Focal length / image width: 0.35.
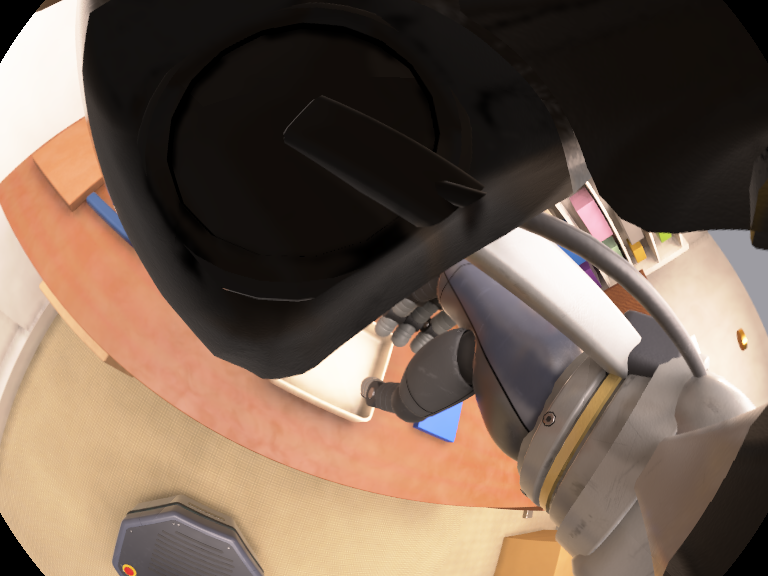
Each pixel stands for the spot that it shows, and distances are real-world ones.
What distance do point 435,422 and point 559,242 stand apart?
454 mm

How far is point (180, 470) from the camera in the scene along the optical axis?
24.51 inches

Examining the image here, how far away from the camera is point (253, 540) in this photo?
620mm

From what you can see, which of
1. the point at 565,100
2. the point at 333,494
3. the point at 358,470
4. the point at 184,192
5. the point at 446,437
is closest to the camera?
the point at 565,100

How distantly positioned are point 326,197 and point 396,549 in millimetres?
1534

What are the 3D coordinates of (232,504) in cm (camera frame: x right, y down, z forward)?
(-57.5, 82.2, 66.6)

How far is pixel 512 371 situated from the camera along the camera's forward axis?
0.231ft

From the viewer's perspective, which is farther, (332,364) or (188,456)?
(188,456)

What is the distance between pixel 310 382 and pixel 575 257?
2.963 metres

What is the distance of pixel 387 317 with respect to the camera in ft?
0.635

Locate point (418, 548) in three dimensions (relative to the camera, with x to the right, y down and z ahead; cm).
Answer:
(17.8, 134.6, 91.2)

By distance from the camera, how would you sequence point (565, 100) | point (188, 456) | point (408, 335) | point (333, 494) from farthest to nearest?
point (333, 494) > point (188, 456) > point (408, 335) > point (565, 100)

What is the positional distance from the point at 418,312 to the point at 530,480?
0.495 feet

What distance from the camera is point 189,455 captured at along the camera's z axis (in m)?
0.674

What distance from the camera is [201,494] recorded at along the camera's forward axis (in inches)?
24.42

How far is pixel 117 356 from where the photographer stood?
0.209 meters

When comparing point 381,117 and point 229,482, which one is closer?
point 381,117

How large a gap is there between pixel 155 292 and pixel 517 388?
1.333 feet

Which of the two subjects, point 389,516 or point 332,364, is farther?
point 389,516

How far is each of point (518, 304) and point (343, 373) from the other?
0.333 m

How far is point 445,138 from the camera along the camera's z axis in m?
0.048

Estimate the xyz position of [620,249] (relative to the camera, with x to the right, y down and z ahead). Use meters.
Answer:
(2.813, -0.458, 2.294)

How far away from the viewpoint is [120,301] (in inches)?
9.25
